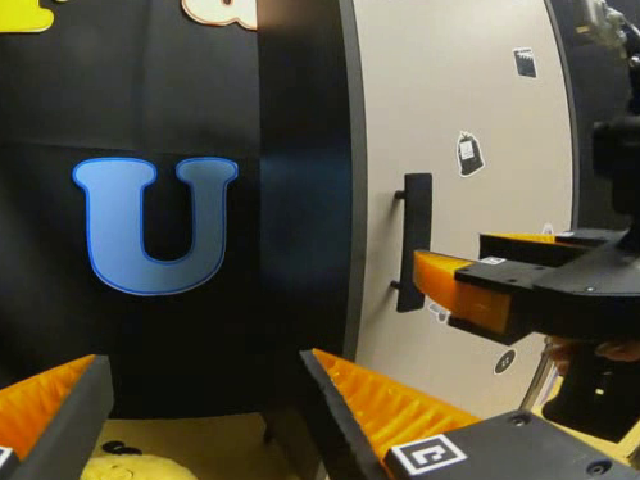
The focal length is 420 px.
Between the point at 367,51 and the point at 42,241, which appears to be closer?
the point at 367,51

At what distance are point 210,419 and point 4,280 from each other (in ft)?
1.847

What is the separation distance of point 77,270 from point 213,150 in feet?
1.244

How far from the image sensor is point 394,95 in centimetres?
38.0

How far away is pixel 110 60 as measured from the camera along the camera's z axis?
2.085ft

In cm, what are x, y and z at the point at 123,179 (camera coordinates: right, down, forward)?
(-36.1, -12.2, 68.7)

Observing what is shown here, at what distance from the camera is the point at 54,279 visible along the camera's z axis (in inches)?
25.47

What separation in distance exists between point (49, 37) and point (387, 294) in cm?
76.0

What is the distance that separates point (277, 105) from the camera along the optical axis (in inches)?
22.34

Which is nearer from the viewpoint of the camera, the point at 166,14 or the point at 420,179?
the point at 420,179

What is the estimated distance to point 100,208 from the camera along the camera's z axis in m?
0.673

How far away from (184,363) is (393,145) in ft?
2.242

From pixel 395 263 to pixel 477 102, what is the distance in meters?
0.220

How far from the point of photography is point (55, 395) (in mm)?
109

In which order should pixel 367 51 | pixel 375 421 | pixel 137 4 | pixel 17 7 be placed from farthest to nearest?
pixel 137 4 > pixel 17 7 > pixel 367 51 > pixel 375 421

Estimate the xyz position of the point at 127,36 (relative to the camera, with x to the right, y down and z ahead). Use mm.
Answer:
(-363, -452, 645)

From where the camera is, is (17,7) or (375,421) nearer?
(375,421)

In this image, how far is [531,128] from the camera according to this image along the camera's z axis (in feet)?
1.509

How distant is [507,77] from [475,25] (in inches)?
3.18

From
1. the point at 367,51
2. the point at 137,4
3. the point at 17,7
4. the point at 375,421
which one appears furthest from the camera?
the point at 137,4

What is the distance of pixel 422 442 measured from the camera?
0.094m

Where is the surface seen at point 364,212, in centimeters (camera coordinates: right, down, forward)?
(4.3, -2.8, 39.0)

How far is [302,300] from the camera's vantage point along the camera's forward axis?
0.528m
